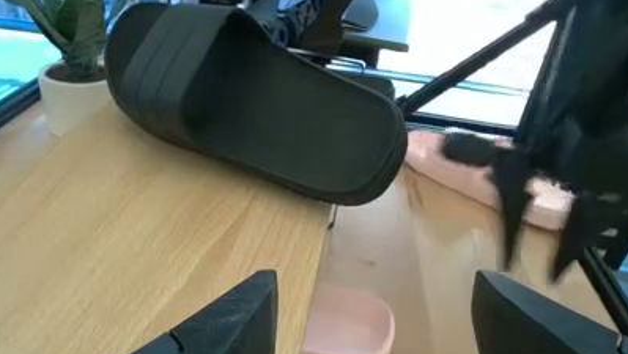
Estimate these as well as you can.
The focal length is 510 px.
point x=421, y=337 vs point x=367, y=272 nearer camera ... Point x=421, y=337
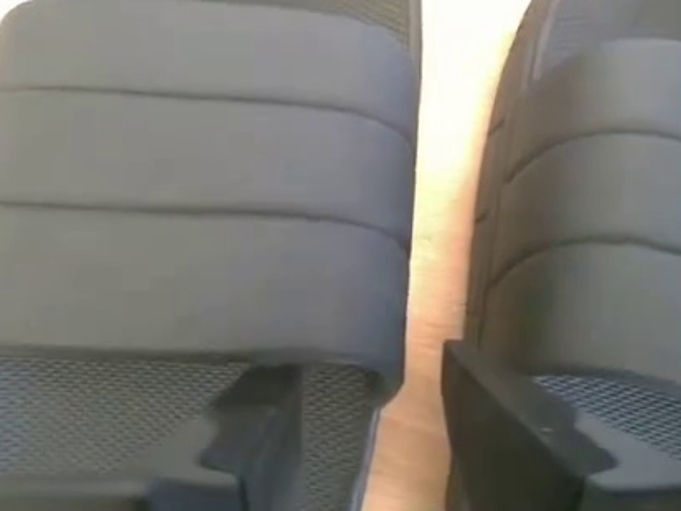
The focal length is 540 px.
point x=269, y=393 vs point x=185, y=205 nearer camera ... Point x=269, y=393
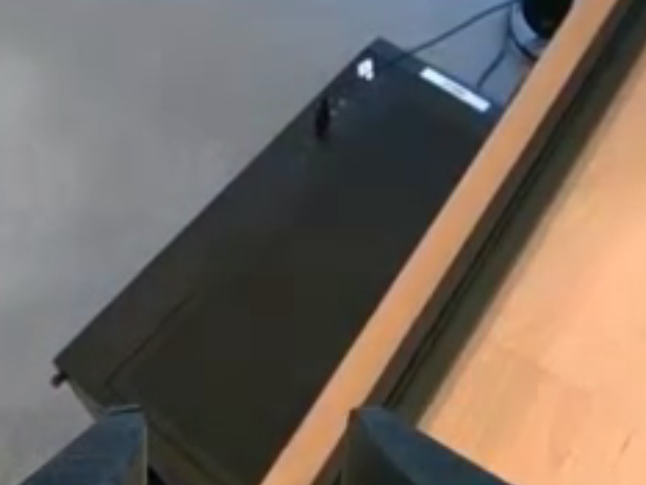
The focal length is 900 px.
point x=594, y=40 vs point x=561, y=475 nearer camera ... Point x=561, y=475
